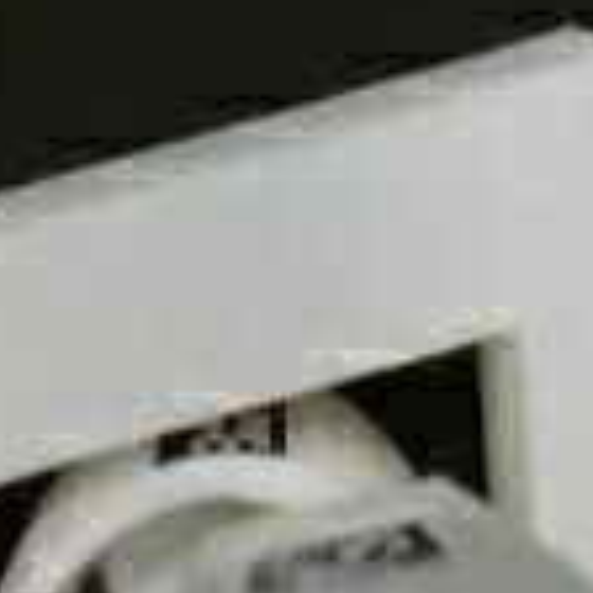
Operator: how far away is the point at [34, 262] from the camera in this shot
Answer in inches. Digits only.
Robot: 4.6
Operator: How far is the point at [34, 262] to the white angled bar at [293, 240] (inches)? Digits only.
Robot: 1.4
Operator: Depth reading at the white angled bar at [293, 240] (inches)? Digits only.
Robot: 4.6
